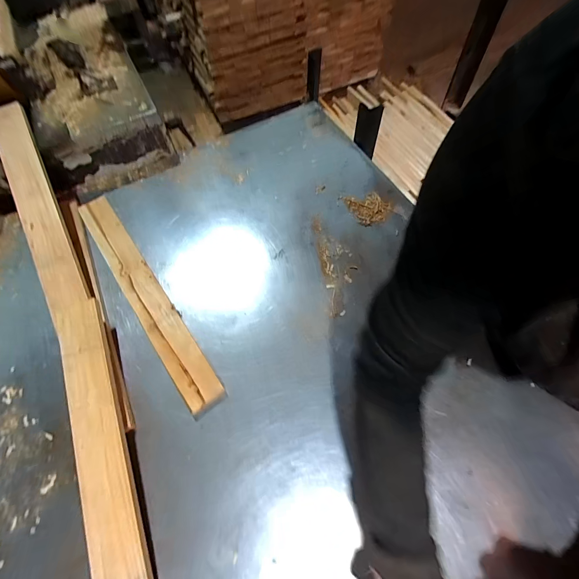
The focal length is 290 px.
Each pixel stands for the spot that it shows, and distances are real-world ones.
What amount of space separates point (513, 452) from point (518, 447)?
0.011 metres

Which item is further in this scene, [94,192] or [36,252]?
[94,192]

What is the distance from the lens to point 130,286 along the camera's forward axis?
52.8 cm

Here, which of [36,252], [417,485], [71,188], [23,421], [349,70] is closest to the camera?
[417,485]

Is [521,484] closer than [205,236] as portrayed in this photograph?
Yes

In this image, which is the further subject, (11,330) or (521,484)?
(11,330)

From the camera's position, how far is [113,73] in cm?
68.4

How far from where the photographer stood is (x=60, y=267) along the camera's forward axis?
48.5 cm

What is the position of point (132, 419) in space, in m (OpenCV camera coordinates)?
(-0.232, 0.192, 0.435)

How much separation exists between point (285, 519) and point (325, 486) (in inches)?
2.57

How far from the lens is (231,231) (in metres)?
0.594

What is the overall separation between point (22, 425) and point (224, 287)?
36.4 centimetres

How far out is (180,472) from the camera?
0.405 m

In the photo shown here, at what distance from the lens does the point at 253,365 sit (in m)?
0.474

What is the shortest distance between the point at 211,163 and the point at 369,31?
1503 mm

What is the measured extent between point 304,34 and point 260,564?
1.928 meters

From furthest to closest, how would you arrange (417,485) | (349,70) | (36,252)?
(349,70)
(36,252)
(417,485)

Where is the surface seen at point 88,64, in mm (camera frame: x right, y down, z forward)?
(-475, -531, 694)

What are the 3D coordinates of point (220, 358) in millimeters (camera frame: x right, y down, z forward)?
(-112, 112, 479)

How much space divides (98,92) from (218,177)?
1.028ft

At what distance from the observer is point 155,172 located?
0.693m

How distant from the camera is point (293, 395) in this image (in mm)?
450

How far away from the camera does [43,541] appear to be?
0.382 m
